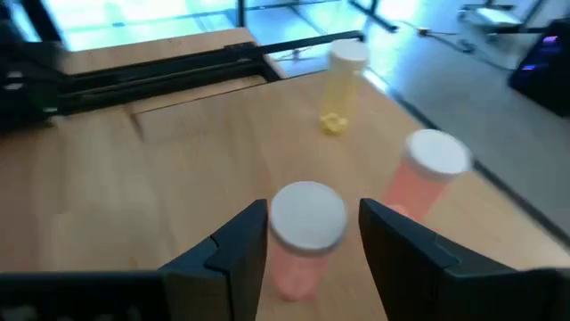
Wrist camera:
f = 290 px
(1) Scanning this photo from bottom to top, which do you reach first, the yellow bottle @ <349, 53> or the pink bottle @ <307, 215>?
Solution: the pink bottle
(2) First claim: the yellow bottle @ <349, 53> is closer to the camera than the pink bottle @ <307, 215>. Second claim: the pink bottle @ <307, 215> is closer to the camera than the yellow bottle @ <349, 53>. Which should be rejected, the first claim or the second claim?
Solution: the first claim
